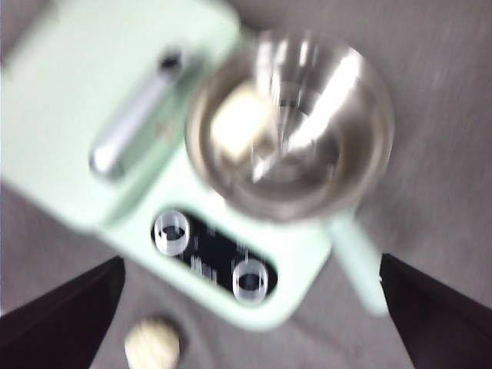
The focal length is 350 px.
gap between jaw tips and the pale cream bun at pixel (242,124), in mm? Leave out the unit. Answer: 173
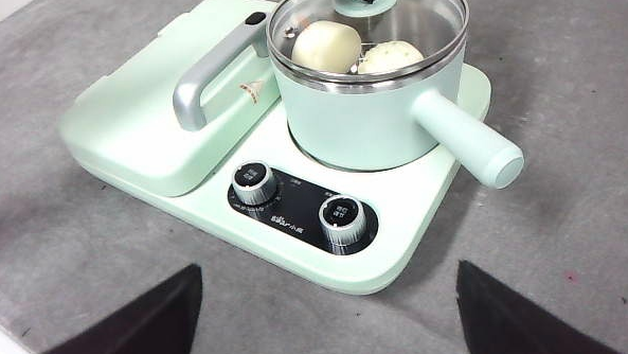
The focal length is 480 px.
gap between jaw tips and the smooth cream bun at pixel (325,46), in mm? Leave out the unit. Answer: 309
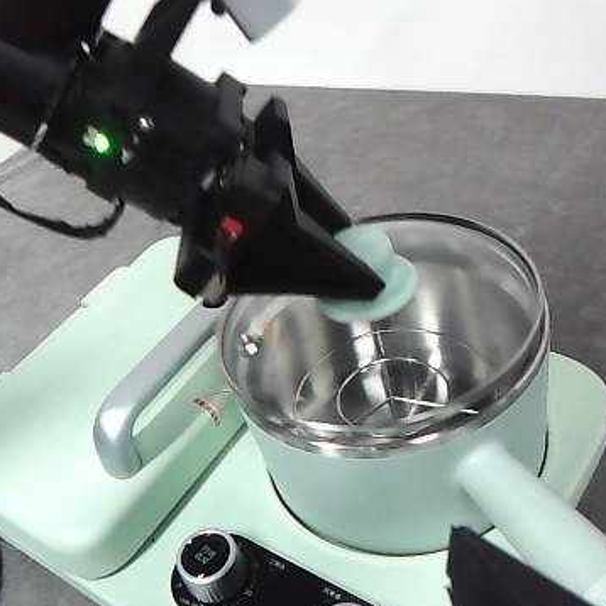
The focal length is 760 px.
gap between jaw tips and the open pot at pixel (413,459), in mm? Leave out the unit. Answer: 225
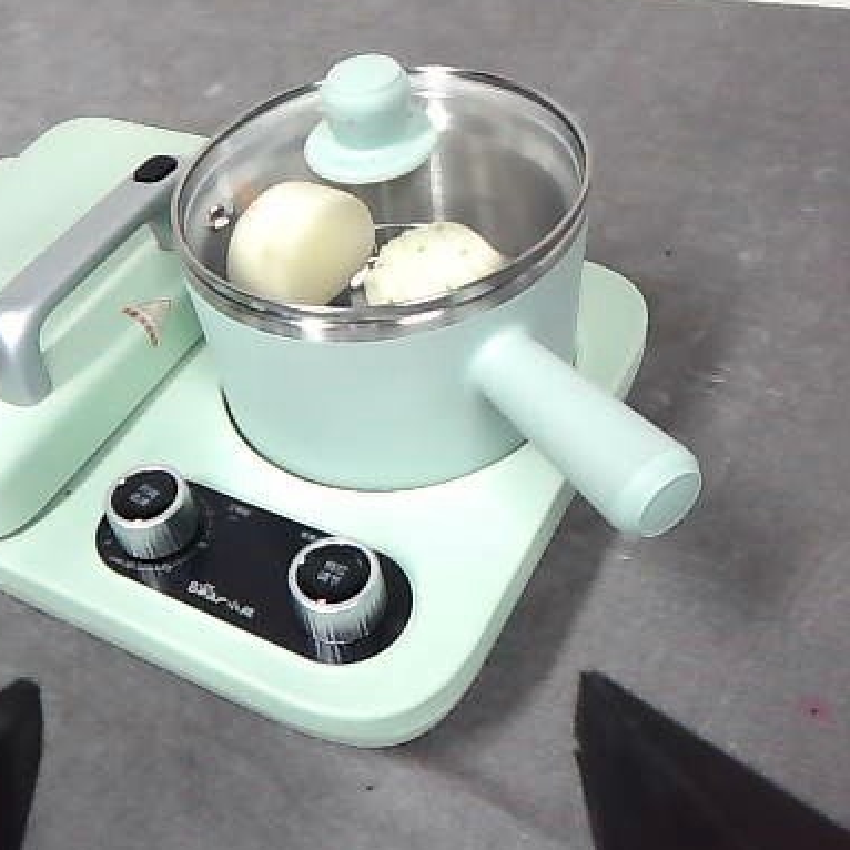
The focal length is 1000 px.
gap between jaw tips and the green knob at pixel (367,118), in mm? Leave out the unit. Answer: 266
